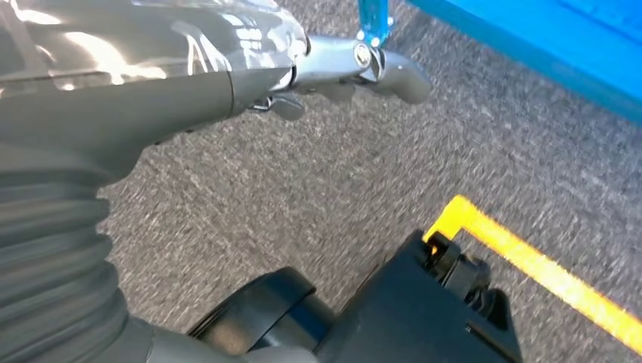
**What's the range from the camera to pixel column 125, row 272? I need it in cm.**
63.3 centimetres

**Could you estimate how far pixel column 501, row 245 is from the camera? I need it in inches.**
21.7 inches

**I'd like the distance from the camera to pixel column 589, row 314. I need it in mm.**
511 millimetres

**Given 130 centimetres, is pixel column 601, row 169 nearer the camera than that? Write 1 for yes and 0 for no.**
1

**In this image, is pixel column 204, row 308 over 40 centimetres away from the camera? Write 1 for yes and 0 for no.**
1

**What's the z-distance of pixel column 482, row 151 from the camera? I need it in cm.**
59.1 centimetres

